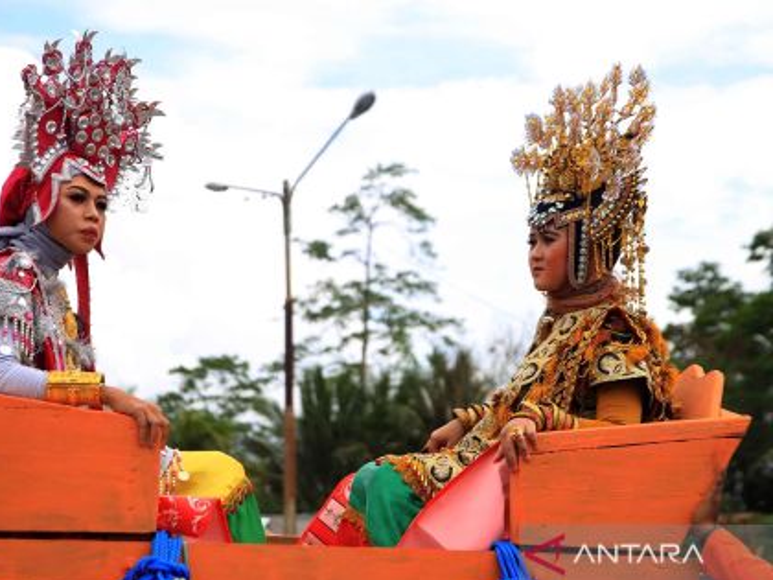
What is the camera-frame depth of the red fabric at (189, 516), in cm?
363.3
